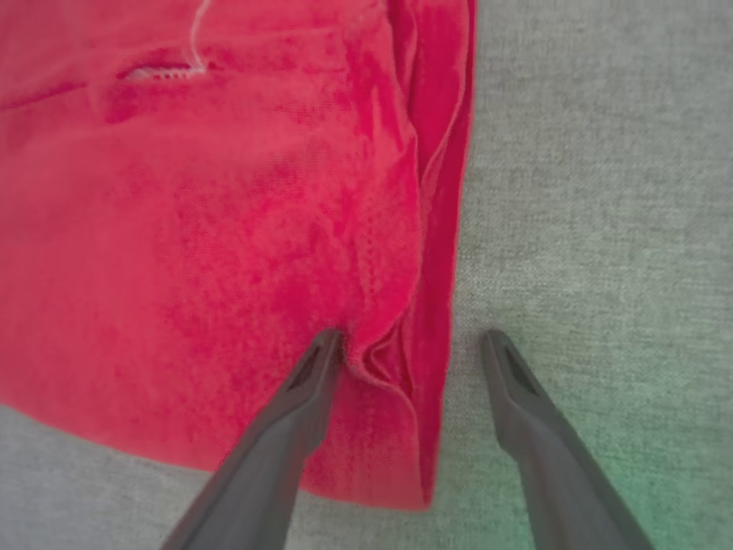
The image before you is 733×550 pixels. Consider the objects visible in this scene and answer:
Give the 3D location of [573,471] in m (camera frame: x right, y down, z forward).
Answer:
(0.036, 0.034, 0.060)

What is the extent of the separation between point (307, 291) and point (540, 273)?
0.060 meters

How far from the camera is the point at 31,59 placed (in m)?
0.146

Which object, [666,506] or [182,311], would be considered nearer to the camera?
[666,506]

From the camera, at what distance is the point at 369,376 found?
94 mm

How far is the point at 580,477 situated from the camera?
59mm

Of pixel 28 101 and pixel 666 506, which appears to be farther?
pixel 28 101

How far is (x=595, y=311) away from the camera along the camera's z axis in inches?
3.28

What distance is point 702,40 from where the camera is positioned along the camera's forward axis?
0.085m

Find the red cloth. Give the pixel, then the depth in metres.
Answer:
(185, 230), 0.117 metres

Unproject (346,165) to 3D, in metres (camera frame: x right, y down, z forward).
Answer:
(-0.005, -0.029, 0.104)

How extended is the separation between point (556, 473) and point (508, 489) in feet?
0.096

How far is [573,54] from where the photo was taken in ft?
0.307

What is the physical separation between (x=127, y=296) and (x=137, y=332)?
0.038 feet

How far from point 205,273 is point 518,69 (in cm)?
10.1

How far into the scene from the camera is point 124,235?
124 millimetres

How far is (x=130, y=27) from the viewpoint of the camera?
13.2 cm
